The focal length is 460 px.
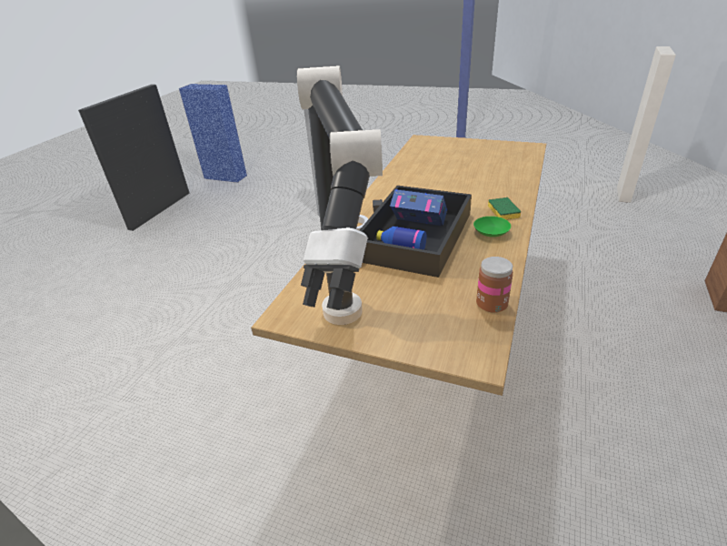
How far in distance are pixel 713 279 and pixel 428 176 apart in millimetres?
1447

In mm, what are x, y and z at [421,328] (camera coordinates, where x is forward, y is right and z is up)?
(1094, 138, -134)

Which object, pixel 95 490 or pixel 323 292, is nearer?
pixel 323 292

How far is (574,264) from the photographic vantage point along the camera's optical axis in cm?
239.1

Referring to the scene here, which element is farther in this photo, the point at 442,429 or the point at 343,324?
the point at 442,429

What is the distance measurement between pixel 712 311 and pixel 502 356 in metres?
1.619

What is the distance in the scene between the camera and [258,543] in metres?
1.351

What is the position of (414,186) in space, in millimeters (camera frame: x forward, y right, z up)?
(1744, 196, 332)

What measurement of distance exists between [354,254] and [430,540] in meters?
1.052

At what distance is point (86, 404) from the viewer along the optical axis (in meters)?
1.825

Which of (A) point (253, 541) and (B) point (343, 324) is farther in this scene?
(A) point (253, 541)

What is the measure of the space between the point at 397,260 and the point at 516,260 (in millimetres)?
341

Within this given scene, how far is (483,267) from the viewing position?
1077mm

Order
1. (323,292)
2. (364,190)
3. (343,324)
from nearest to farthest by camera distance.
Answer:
1. (364,190)
2. (343,324)
3. (323,292)

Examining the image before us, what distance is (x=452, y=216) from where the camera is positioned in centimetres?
152.9

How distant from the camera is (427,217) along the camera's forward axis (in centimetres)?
144.4

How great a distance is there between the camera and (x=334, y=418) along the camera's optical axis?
1698 mm

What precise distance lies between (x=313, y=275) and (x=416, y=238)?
24.49 inches

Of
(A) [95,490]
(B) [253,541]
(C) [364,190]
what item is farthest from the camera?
(A) [95,490]

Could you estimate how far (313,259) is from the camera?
73.1 centimetres

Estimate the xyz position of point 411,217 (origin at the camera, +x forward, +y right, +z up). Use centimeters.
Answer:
(148.2, 15.5, 18.2)

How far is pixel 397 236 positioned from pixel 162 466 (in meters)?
1.139

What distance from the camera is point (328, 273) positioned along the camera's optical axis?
1065 millimetres
